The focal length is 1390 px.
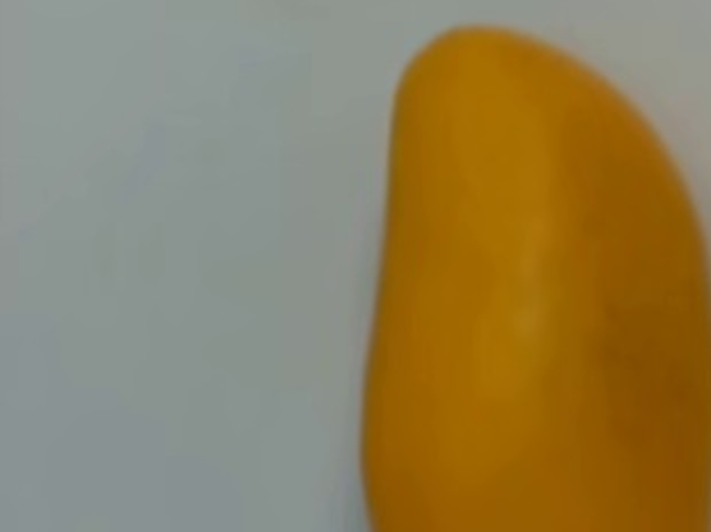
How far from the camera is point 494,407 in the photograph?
8.16 inches

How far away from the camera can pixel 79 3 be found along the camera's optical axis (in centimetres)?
31.2

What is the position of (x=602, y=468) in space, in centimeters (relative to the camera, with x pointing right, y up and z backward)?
(3.7, -3.1, -20.9)

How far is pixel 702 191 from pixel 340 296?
7.5 cm

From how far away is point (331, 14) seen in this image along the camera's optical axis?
0.916 feet

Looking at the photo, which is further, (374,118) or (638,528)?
(374,118)

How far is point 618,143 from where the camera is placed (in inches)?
8.82

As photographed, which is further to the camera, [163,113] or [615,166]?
[163,113]

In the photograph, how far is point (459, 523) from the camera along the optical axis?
208 mm

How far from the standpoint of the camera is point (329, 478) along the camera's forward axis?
0.277m

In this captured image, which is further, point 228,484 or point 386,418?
point 228,484

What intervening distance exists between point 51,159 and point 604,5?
13.0 centimetres

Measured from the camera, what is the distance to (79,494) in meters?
0.308

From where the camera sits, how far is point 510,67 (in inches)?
8.81

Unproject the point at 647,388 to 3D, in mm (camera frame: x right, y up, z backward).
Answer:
(46, -19, -216)

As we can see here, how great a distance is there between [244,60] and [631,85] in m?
0.083

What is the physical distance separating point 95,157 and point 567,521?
0.484 ft

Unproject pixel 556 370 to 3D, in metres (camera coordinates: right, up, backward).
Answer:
(0.030, -0.016, -0.207)

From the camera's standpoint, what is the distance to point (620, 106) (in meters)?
0.234
